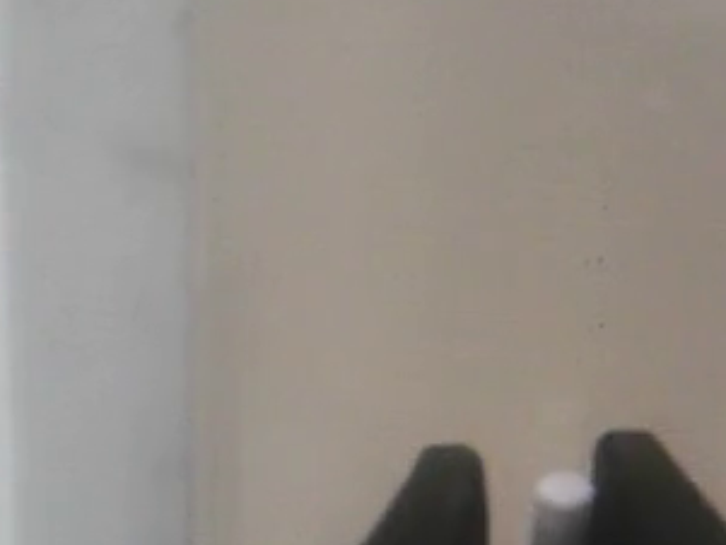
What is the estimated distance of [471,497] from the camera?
0.351 ft

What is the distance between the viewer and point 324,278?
11.4 centimetres

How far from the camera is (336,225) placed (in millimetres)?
112

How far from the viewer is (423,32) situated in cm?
10.7
